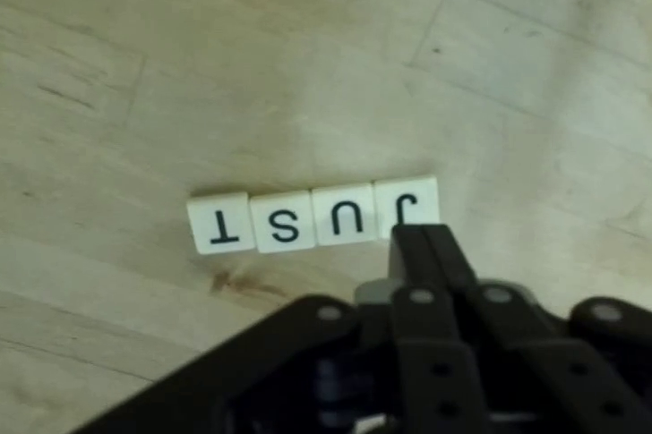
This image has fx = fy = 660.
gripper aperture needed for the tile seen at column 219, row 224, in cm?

1.8cm

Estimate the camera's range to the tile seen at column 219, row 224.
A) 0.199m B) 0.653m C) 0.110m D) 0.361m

A

